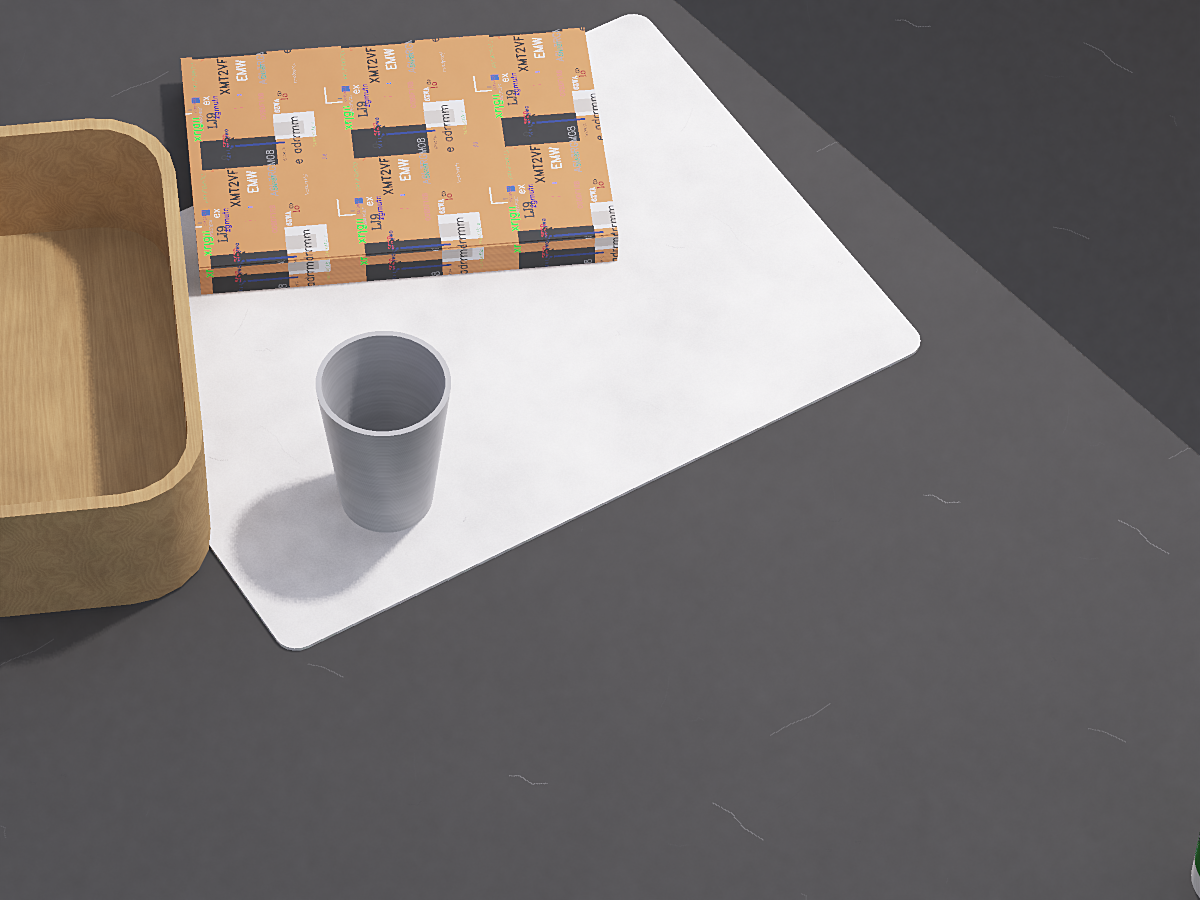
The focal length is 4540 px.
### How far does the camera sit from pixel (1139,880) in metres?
approx. 2.24 m

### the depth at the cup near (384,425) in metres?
approx. 2.37 m

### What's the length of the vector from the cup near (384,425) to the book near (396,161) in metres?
approx. 0.19 m

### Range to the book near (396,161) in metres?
approx. 2.50 m

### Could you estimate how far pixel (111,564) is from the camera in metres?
approx. 2.30 m

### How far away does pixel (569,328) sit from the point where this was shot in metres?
approx. 2.45 m

